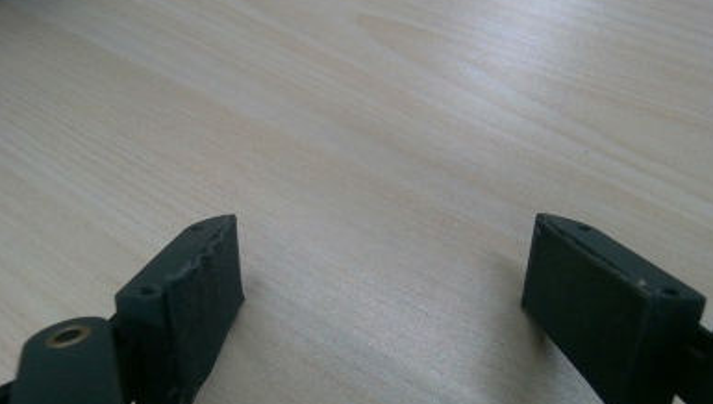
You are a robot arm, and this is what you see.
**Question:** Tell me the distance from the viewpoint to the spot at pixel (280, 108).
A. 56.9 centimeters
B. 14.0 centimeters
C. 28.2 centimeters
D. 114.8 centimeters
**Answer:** B. 14.0 centimeters

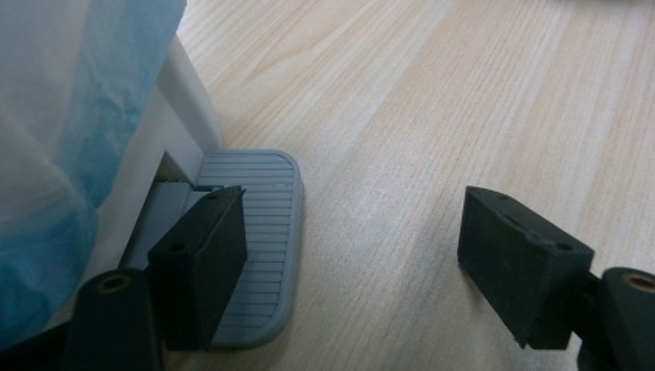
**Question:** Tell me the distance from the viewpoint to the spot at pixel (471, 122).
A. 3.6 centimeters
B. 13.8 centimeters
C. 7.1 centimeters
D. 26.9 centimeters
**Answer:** B. 13.8 centimeters

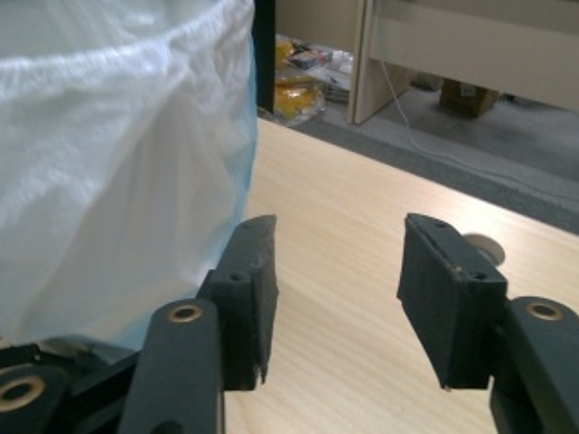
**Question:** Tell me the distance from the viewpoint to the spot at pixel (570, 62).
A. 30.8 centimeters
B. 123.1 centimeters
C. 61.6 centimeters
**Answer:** B. 123.1 centimeters

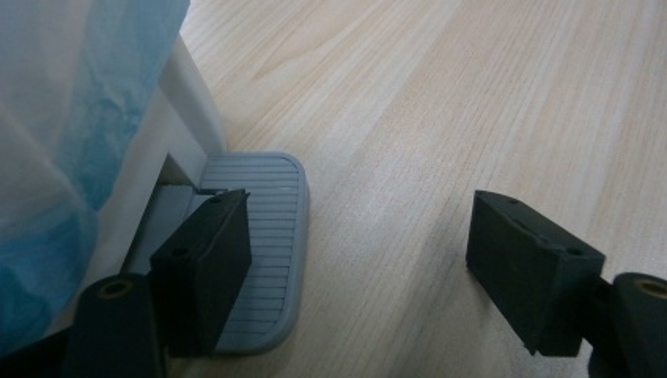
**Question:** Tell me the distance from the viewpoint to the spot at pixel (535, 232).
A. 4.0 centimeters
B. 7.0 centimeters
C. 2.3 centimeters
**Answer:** B. 7.0 centimeters

